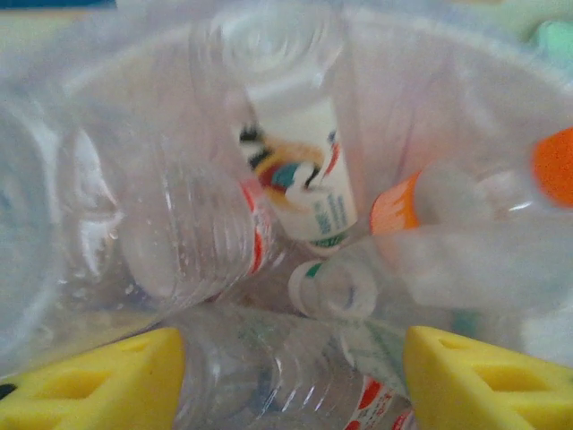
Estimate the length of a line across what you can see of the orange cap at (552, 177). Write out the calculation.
Physical size ≈ 2.6 cm
Endpoints: (552, 135), (552, 200)
Apparent size = 200 - 135 = 65 px
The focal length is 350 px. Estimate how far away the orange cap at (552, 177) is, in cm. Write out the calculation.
Depth = focal length · physical size / apparent size = 350 · 2.6 / 65 = 14.0 cm
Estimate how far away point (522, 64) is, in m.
0.157
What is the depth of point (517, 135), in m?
0.174
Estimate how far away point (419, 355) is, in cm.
8.4
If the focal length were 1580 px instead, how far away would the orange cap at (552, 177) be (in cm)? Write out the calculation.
Depth = focal length · physical size / apparent size = 1580 · 2.6 / 65 = 63.2 cm
